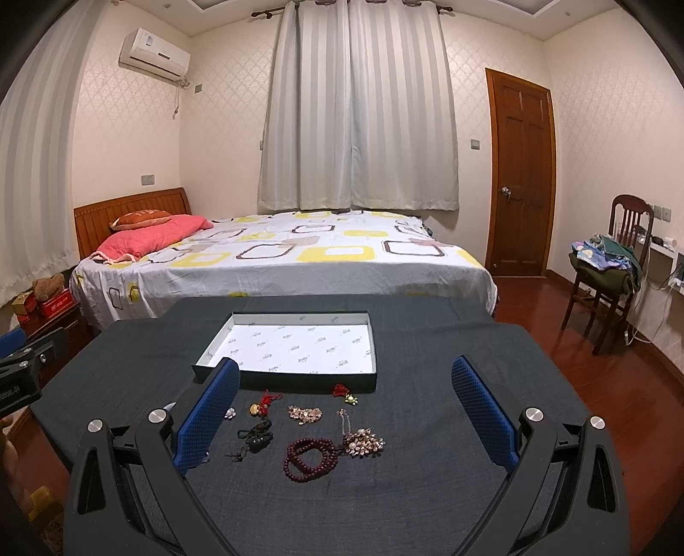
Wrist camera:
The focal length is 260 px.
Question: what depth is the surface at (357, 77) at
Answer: about 5.3 feet

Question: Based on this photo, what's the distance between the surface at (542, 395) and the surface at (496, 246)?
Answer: about 7.2 feet

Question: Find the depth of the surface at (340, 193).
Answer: about 6.5 feet

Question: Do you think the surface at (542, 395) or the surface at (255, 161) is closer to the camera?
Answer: the surface at (542, 395)

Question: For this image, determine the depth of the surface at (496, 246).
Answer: about 7.0 feet

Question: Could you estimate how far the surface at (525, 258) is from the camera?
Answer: about 7.2 feet

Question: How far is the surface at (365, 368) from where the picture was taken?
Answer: about 1.5 feet

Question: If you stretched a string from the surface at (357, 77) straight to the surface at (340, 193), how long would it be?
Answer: about 3.4 feet

